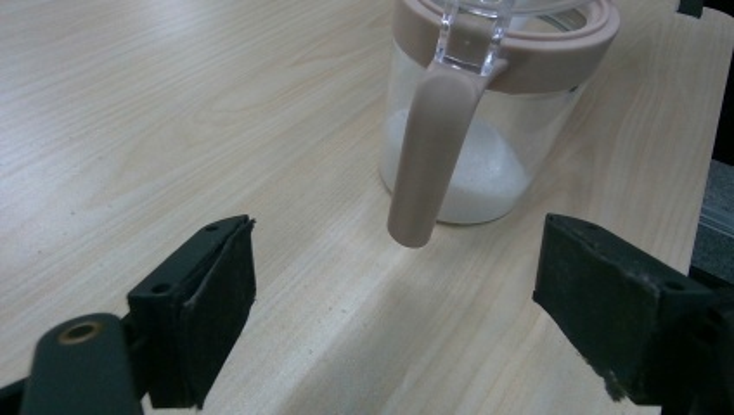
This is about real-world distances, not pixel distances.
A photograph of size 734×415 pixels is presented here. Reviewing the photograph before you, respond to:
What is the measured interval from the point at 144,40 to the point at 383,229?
240 mm

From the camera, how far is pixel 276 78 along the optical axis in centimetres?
25.6

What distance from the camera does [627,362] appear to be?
0.226 ft

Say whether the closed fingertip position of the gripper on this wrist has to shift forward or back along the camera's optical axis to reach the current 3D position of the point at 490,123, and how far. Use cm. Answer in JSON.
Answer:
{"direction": "forward", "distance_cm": 2.5}

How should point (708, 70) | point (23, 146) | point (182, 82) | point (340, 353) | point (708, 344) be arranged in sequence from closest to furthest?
1. point (708, 344)
2. point (340, 353)
3. point (23, 146)
4. point (182, 82)
5. point (708, 70)

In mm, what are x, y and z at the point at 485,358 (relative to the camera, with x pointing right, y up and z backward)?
(46, -58, -145)

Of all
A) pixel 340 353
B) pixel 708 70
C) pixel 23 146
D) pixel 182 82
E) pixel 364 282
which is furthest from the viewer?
pixel 708 70

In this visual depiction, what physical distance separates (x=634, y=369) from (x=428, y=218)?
0.077 metres

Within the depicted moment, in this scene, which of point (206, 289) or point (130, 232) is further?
point (130, 232)

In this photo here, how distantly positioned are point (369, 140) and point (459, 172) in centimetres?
7.7

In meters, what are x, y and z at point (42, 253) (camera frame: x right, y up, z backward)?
(-0.140, -0.020, -0.160)

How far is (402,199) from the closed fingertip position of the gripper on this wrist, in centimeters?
2.2

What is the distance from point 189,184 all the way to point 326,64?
136mm

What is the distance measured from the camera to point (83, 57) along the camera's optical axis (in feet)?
0.846

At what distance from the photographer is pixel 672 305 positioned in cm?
6.1

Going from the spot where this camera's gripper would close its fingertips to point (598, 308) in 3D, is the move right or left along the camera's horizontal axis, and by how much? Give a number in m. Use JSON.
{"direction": "right", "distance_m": 0.037}

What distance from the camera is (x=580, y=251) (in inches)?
3.18

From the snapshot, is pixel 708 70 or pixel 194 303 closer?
pixel 194 303

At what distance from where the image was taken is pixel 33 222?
0.557ft

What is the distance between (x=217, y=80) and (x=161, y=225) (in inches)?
4.77

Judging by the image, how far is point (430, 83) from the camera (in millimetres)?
107

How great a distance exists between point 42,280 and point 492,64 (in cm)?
18.9

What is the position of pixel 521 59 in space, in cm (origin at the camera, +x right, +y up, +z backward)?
(4.7, 4.5, -11.4)

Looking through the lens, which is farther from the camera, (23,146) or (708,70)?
(708,70)

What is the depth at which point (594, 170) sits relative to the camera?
21.7 centimetres

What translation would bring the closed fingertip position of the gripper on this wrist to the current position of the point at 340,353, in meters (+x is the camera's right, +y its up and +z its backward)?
(-0.020, -0.048, -0.029)

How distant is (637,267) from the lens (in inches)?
2.73
